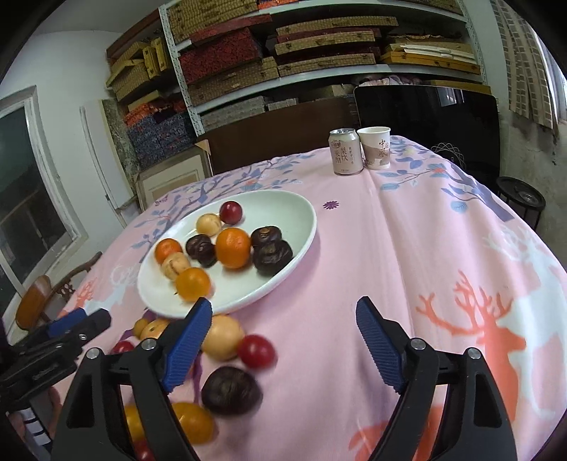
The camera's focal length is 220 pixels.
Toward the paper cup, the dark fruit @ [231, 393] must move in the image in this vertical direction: up.
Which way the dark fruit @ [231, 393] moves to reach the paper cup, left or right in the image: right.
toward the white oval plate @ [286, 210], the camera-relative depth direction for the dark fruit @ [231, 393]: farther
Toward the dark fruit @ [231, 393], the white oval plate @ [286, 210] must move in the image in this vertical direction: down.
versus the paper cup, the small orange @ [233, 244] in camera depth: closer
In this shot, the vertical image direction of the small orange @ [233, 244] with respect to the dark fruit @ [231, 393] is up.
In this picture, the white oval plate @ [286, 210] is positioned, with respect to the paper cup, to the left.
